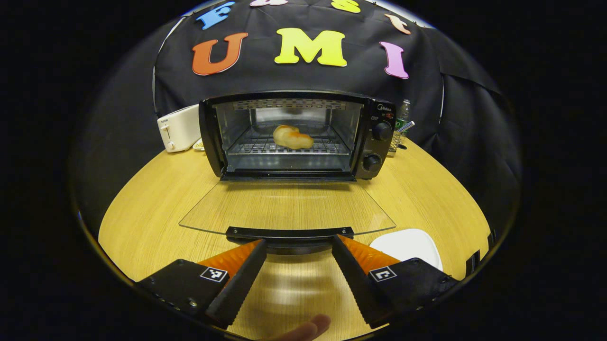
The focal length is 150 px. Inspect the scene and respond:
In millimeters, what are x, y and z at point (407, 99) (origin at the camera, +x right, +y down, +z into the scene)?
(551, -443, 546)

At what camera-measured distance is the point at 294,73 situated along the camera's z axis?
50.9 cm

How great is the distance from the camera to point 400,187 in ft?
0.929

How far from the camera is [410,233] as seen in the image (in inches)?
6.81

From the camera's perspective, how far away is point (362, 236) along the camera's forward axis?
0.631 feet

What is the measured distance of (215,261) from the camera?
0.083m

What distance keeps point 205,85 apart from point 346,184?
770mm

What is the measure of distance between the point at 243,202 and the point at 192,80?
2.490 ft

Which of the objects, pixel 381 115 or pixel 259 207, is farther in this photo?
pixel 259 207

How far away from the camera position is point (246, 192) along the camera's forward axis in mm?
268

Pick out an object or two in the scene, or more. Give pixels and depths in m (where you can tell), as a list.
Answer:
- glass door [284,208]
- white plate [408,244]: 0.160 m
- electric oven [373,147]: 0.235 m

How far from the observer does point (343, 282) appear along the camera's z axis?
0.443ft

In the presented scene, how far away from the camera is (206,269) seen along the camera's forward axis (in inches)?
2.50

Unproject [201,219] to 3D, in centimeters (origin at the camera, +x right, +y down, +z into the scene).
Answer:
(-16.9, 8.7, 20.5)

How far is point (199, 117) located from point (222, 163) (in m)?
0.109

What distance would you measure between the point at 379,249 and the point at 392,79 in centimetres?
80.2

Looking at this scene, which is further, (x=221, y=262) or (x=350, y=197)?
(x=350, y=197)
